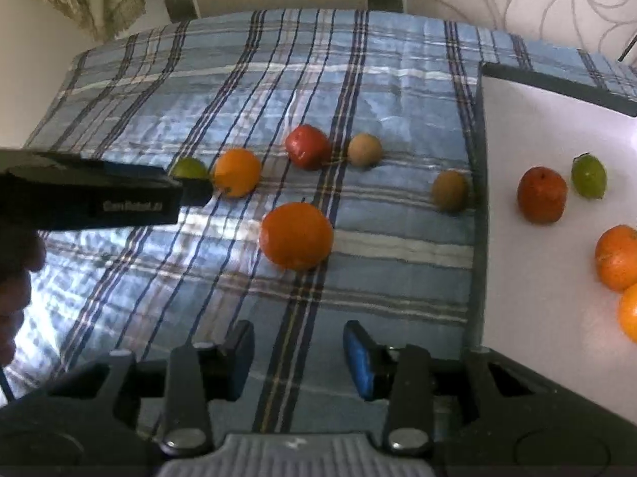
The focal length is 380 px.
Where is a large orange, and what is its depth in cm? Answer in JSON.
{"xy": [236, 171], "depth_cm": 24.6}
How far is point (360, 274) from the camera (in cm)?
20.7
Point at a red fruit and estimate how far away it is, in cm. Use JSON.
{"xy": [307, 145], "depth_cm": 25.1}
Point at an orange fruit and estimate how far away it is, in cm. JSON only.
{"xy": [296, 237], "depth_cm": 19.6}
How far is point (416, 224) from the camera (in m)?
0.224
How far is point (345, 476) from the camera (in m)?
0.047
